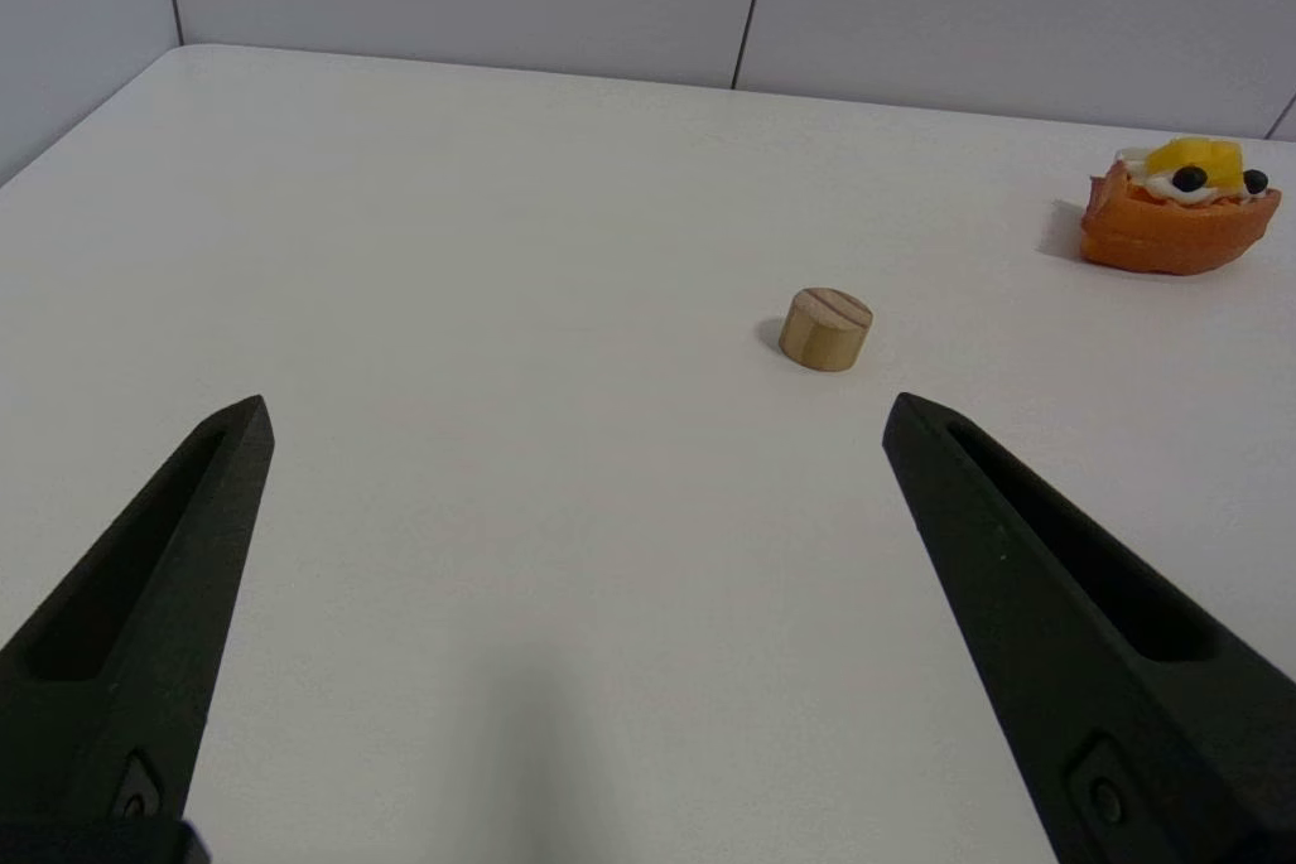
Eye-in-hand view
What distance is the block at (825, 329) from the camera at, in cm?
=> About 31.7 centimeters
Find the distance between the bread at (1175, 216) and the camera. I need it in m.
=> About 0.391 meters
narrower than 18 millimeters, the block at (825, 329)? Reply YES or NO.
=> NO
